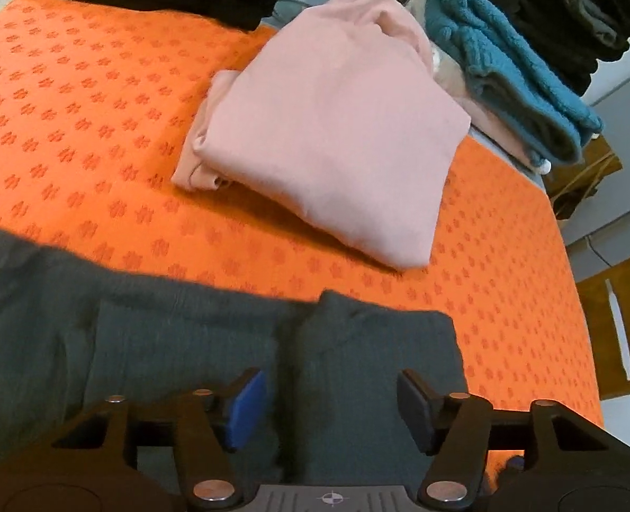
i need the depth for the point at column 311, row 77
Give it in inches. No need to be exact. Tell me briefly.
In camera coordinates, the point at column 311, row 77 has a depth of 10 inches.
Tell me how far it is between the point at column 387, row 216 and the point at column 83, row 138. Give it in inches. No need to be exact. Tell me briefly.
Straight-line distance, the point at column 387, row 216 to the point at column 83, row 138: 8 inches.
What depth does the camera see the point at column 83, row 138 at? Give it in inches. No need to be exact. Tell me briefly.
The camera sees the point at column 83, row 138 at a depth of 9 inches.
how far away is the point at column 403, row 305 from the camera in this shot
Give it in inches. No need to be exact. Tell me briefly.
The range from the camera to the point at column 403, row 305 is 12 inches.
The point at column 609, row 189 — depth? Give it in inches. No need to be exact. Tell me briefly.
From the viewpoint of this photo, the point at column 609, row 189 is 42 inches away.
